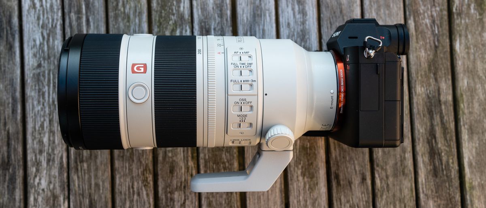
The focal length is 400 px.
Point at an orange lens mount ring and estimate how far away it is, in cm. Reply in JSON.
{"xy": [339, 92], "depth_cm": 31.1}
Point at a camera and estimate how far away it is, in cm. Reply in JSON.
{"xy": [232, 94], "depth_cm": 29.7}
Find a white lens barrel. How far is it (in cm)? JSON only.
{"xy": [223, 89], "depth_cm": 29.8}
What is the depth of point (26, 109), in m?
0.388
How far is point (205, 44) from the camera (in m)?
0.312
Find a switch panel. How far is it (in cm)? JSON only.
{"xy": [241, 92], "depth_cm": 29.7}
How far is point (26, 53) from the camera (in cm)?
38.9
